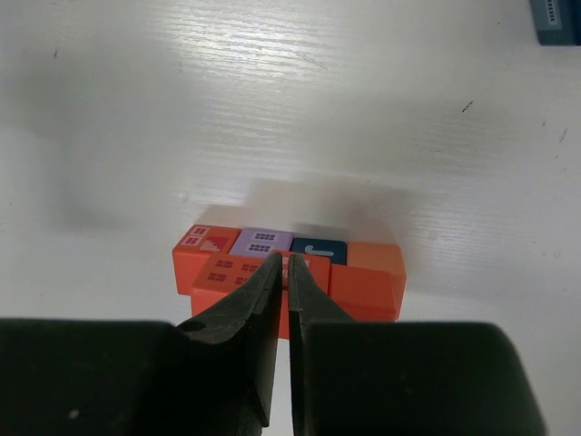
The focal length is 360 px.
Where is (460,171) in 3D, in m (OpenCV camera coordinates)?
(0.081, -0.022, 0.177)

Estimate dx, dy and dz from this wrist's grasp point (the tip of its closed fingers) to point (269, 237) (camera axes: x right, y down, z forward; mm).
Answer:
(-10, -7, 49)

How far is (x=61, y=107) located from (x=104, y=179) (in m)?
0.043

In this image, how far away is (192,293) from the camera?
156 mm

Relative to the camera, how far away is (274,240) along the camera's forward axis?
7.71 inches

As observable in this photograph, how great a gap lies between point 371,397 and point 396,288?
0.492ft

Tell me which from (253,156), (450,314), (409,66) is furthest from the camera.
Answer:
(450,314)

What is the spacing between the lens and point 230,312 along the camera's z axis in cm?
8.3

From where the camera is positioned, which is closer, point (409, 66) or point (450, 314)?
point (409, 66)

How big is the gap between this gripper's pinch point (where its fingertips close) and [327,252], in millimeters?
45

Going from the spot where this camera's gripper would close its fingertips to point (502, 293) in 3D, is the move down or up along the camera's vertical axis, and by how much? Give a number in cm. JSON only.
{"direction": "down", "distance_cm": 2.6}

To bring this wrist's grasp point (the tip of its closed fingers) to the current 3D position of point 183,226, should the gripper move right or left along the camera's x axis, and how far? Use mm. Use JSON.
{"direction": "left", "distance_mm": 63}

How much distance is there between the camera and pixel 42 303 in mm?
256

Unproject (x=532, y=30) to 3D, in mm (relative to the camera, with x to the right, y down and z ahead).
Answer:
(98, -78, 148)

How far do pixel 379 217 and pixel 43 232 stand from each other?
0.212 metres

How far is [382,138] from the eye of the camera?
17.5cm

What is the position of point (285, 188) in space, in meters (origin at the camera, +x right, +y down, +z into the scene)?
(-0.007, -0.015, 0.193)

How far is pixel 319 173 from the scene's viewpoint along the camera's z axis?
0.614 ft

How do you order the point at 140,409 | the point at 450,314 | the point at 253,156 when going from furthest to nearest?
the point at 450,314
the point at 253,156
the point at 140,409

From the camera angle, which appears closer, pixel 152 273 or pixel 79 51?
pixel 79 51

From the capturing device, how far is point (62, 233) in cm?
22.6

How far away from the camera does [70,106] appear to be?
189 millimetres

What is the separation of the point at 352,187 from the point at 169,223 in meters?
0.110

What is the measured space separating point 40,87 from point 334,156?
15.9 cm

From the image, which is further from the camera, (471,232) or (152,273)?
(152,273)

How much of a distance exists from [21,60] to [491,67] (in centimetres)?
22.9

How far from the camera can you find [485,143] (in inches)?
6.68
